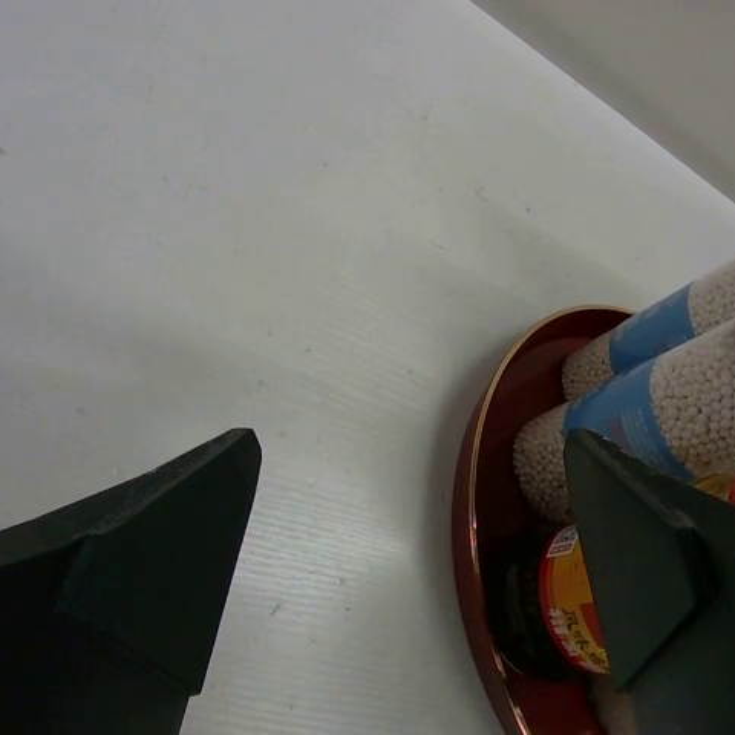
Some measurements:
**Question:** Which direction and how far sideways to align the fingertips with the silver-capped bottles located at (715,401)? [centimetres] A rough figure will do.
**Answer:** right: 11

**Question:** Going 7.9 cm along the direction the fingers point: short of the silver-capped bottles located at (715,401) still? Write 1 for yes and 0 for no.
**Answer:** 0

